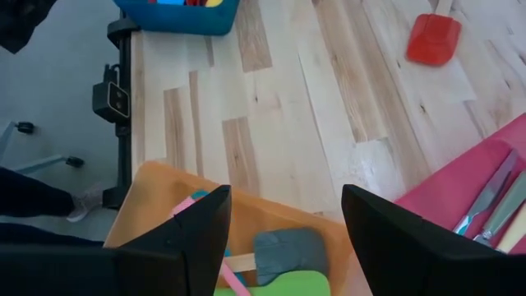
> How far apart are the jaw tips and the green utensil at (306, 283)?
0.216 m
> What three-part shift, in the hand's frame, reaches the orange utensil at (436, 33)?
0.243 m to the right; 0.079 m up; 0.327 m forward
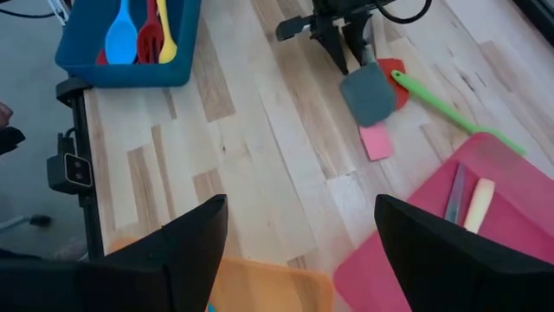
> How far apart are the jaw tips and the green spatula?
0.372 m
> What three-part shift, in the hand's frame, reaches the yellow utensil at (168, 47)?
0.185 m to the left; 0.063 m up; 0.383 m forward
